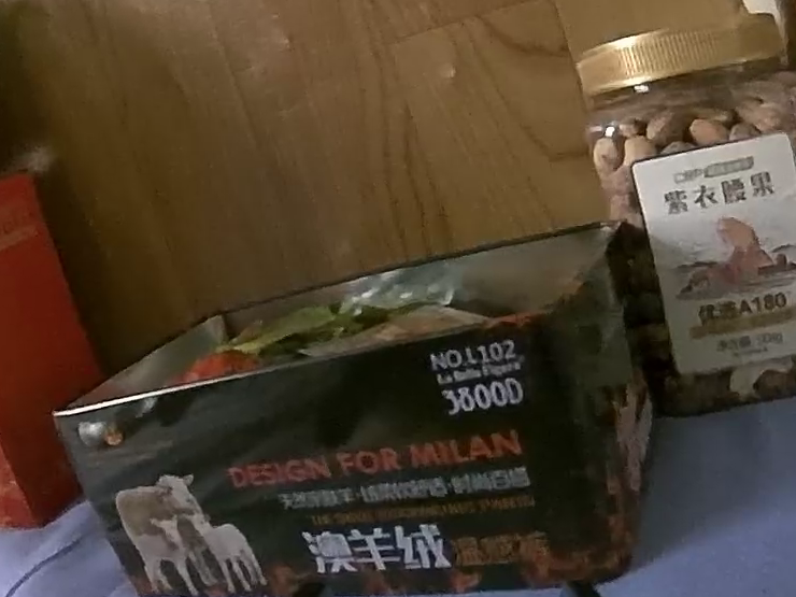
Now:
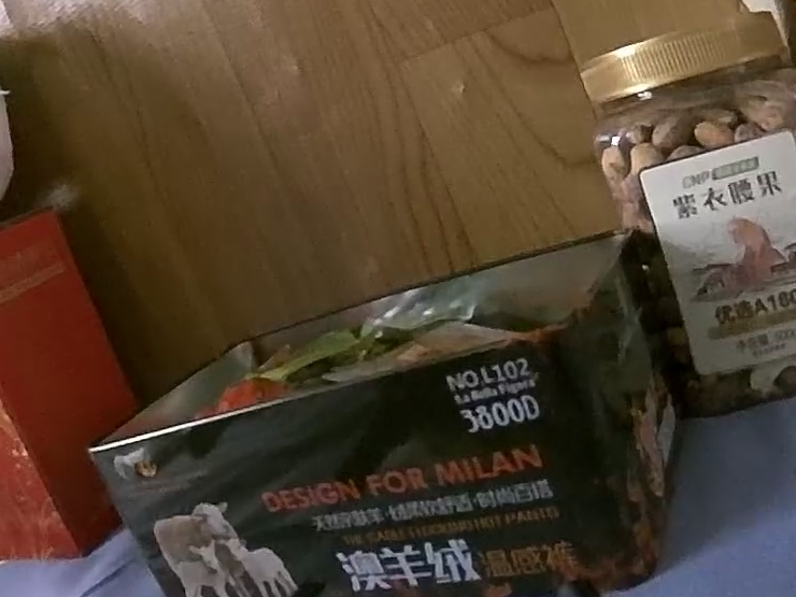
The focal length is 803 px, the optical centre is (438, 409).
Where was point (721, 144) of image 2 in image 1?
[715, 142]
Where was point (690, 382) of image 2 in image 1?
[667, 379]
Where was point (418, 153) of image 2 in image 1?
[403, 134]
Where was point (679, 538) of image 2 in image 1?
[652, 535]
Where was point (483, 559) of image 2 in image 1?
[454, 546]
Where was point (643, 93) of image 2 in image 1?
[639, 86]
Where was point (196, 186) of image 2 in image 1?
[175, 156]
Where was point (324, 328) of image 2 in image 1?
[297, 304]
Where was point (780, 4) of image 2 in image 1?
[782, 8]
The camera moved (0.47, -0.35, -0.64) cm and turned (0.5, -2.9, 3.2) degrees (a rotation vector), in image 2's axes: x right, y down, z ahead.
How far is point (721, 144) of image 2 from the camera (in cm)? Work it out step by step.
Match in image 1: (715, 142)
Lens distortion: too large to triangulate
Depth ≈ 28.3 cm
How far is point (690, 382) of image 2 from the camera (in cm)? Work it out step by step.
Match in image 1: (667, 379)
Lens distortion: too large to triangulate
Depth ≈ 31.9 cm
